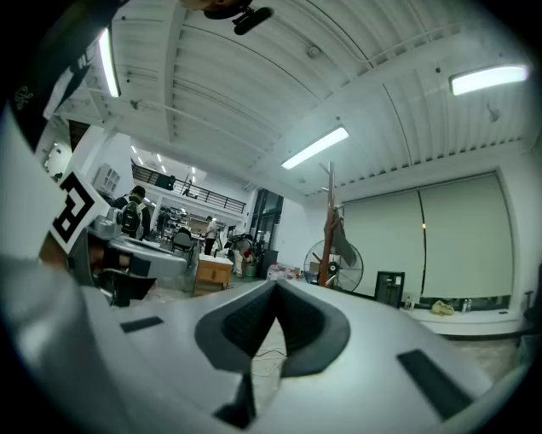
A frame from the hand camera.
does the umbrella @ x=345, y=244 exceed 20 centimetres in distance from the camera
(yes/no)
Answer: yes
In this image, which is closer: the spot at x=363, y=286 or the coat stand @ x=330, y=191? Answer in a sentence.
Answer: The nearer to the camera, of the spot at x=363, y=286 and the coat stand @ x=330, y=191, is the coat stand @ x=330, y=191.
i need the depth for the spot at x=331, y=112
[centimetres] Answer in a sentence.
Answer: From where the picture was taken, the spot at x=331, y=112 is about 128.9 centimetres away.
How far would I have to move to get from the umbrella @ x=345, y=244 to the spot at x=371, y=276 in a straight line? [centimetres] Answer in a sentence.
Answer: The estimated distance from the spot at x=371, y=276 to the umbrella @ x=345, y=244 is 246.1 centimetres.
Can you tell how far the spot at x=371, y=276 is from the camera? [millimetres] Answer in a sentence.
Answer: The spot at x=371, y=276 appears at a camera distance of 2026 millimetres.
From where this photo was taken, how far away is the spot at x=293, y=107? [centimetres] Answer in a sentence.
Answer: The range from the camera to the spot at x=293, y=107 is 134.2 centimetres.
